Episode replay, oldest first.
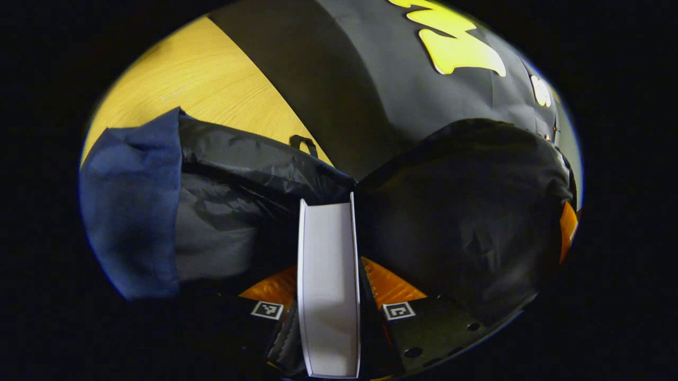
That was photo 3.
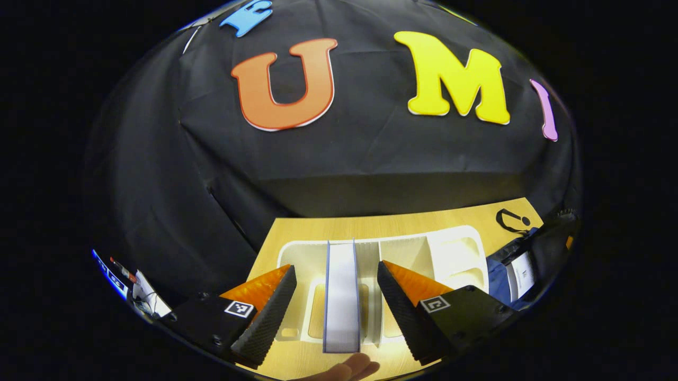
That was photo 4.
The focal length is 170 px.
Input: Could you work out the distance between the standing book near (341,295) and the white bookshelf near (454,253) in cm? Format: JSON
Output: {"value_cm": 20.5}
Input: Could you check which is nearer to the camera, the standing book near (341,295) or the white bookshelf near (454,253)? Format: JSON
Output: {"value": "standing book"}
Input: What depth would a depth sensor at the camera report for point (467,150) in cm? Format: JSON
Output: {"value_cm": 35.0}
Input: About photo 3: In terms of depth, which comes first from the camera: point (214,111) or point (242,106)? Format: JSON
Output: {"value": "point (214,111)"}
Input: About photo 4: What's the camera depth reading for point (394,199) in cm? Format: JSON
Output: {"value_cm": 48.8}
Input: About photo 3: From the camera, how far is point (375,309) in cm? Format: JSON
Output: {"value_cm": 7.2}
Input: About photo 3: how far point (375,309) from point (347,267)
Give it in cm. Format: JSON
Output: {"value_cm": 3.7}
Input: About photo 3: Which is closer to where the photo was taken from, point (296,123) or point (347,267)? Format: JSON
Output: {"value": "point (347,267)"}
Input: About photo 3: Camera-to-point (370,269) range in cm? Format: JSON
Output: {"value_cm": 11.7}
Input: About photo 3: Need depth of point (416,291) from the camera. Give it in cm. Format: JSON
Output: {"value_cm": 8.2}
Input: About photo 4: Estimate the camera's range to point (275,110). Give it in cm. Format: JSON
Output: {"value_cm": 35.5}
